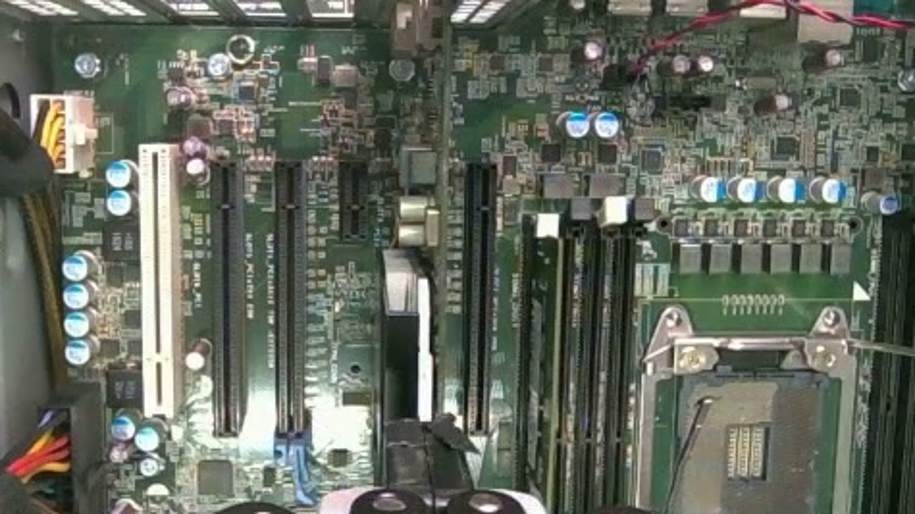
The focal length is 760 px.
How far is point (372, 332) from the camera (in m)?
0.252
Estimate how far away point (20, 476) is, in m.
0.205
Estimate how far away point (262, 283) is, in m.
0.249
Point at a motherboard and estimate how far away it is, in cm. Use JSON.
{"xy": [623, 245], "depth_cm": 24.9}
